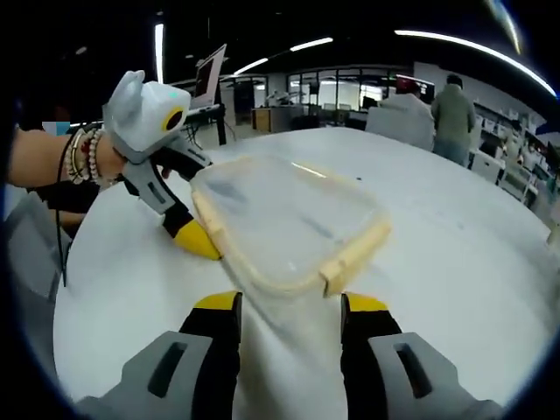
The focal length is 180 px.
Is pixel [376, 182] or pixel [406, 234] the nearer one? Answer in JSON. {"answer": "pixel [406, 234]"}
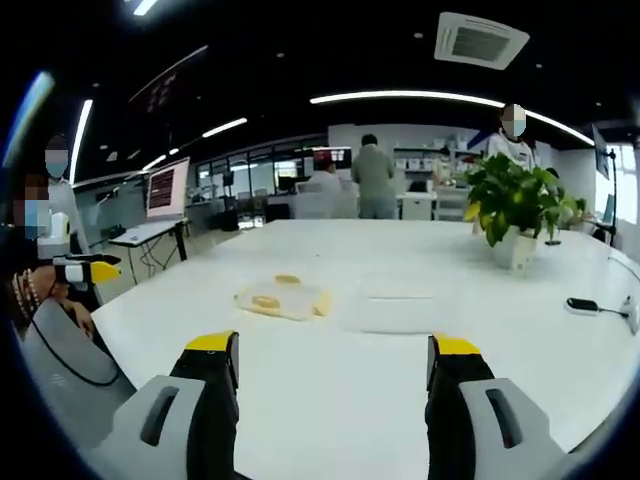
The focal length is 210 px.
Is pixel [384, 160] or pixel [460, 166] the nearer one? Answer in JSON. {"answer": "pixel [384, 160]"}
